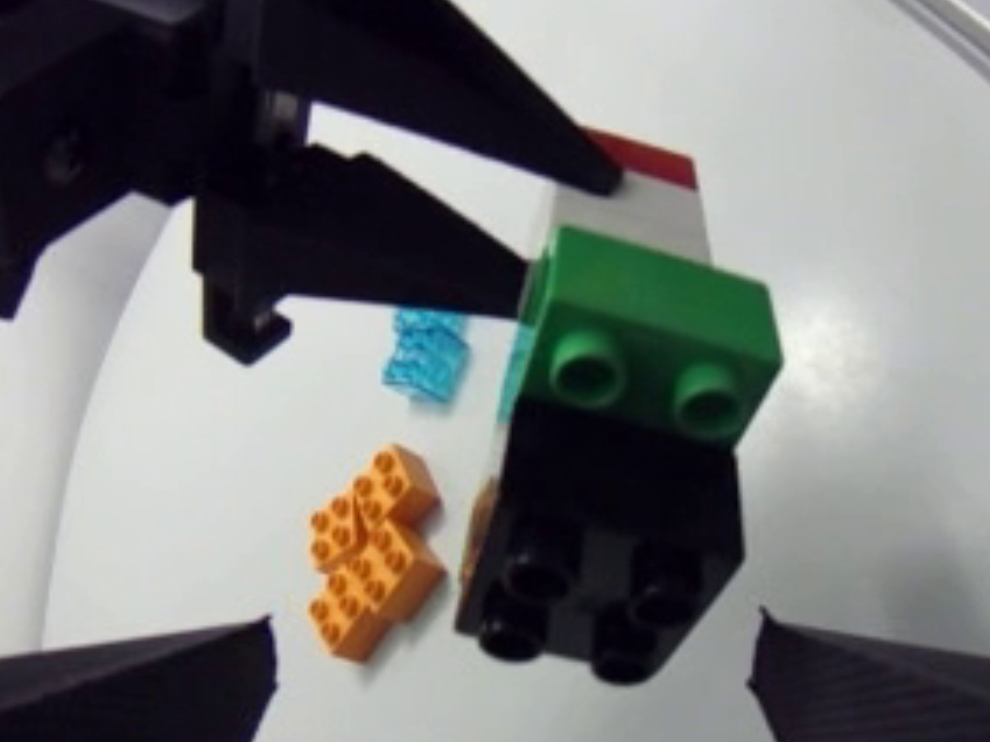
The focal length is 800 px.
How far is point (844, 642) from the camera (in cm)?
8.8
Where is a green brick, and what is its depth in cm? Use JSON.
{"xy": [652, 337], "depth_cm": 9.6}
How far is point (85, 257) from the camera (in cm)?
104.5
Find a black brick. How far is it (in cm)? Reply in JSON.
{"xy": [606, 551], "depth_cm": 9.7}
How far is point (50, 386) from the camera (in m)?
0.895
